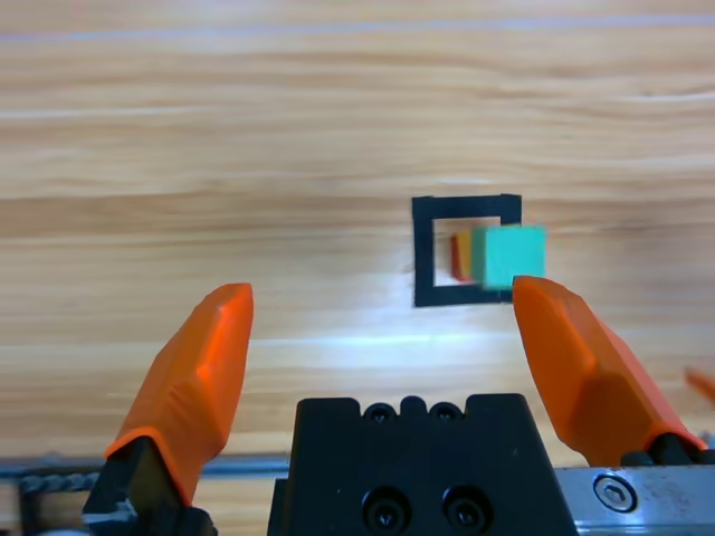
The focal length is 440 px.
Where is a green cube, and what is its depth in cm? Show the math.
Pixel: (505, 251)
Opposite edges: (472, 257), (544, 257)
Size in pixels = 544 − 472 = 72 px
True size ≈ 5.2 cm
Depth = focal length × true size ÷ size in pixels = 440 × 5.2 ÷ 72 = 31.8 cm
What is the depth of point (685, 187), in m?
0.406
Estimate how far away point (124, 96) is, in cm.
39.7
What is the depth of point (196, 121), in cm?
39.9
